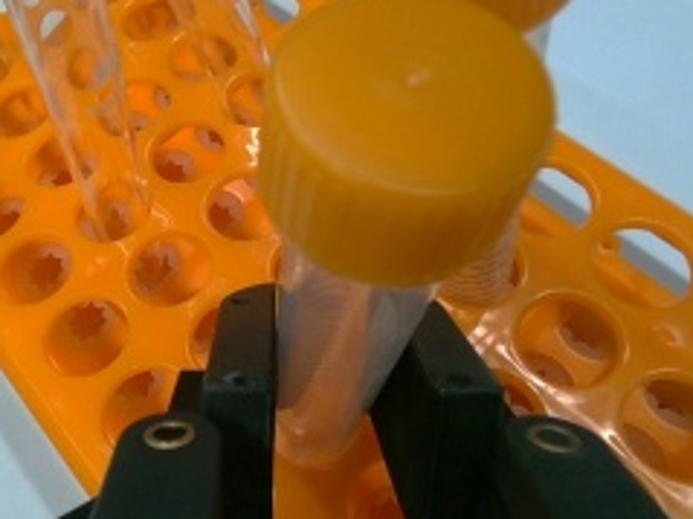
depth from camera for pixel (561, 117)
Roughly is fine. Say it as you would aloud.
two hundred twelve millimetres

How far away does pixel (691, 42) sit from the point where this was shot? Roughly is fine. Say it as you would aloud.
two hundred twenty-four millimetres

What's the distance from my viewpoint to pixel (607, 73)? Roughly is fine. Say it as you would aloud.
two hundred nineteen millimetres

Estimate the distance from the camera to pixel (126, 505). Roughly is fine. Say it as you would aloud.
fifty-five millimetres

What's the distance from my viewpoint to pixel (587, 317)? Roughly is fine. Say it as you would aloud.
one hundred twenty-nine millimetres

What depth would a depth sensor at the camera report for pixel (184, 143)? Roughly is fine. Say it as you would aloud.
one hundred fifty-two millimetres

